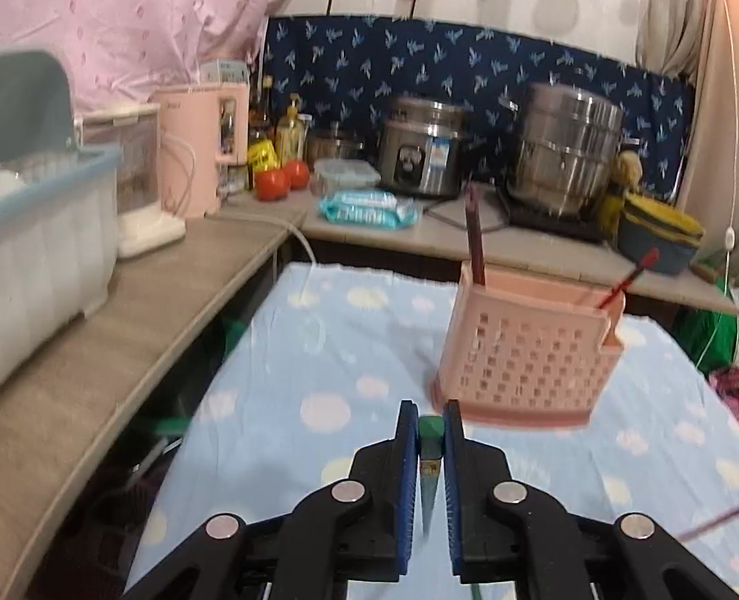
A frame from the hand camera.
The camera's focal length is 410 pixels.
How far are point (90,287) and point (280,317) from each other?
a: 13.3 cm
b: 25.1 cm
b
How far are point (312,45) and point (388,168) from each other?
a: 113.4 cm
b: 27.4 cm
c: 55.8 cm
c
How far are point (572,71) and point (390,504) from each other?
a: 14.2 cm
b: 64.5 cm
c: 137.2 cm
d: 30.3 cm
c
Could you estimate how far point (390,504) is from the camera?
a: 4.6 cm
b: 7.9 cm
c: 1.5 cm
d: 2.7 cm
b
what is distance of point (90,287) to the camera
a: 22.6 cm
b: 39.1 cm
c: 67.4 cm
b
